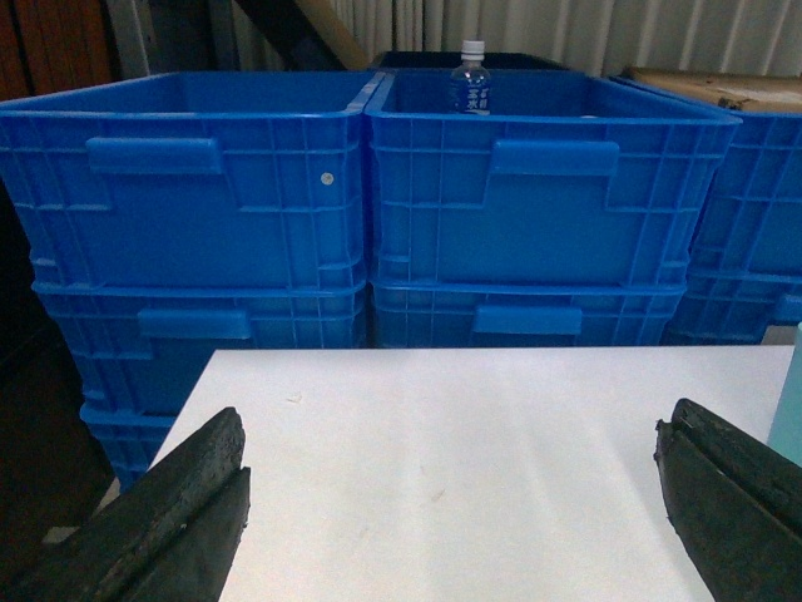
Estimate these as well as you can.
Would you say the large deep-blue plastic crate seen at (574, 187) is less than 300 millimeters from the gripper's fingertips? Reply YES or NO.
NO
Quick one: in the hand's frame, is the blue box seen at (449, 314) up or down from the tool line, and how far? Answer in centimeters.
19.3 centimeters down
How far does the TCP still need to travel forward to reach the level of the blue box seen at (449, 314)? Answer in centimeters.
36.6 centimeters
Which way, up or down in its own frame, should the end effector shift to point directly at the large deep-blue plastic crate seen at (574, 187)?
down
